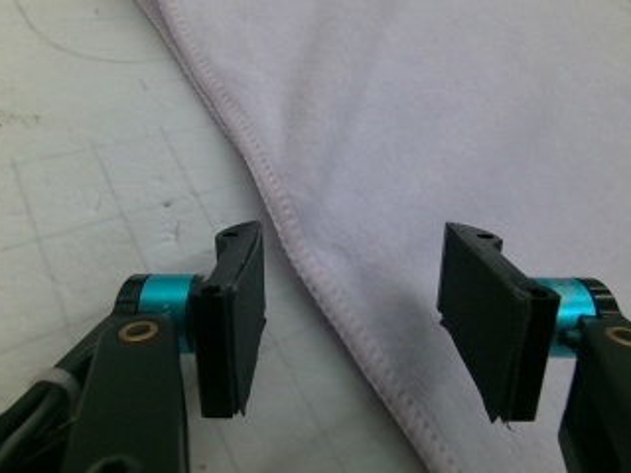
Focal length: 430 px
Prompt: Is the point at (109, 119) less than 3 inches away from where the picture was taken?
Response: No

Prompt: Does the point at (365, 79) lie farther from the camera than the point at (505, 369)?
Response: Yes

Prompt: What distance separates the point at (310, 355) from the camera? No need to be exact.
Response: About 4 inches

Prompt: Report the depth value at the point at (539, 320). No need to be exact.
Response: About 3 inches

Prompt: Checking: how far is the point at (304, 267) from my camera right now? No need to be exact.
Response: About 4 inches

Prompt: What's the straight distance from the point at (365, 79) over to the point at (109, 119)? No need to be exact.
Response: About 4 inches

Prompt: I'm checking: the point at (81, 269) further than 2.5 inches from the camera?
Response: Yes

